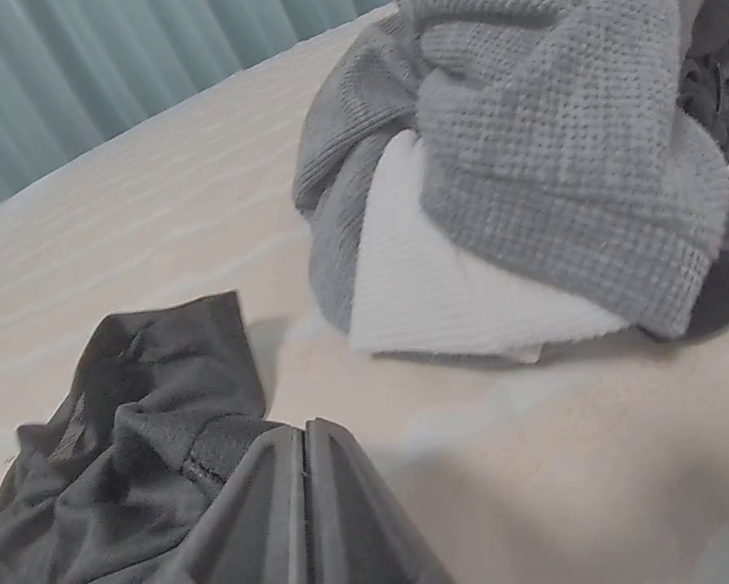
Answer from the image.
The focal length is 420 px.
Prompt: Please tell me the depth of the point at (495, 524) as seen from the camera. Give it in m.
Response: 0.112

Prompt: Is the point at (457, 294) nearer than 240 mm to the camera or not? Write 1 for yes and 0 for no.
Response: 1

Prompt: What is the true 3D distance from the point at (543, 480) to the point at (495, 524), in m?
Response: 0.018

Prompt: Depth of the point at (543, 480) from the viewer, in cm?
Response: 11.6

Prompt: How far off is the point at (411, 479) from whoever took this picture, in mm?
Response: 130

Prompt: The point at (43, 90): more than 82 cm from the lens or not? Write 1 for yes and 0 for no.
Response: 1

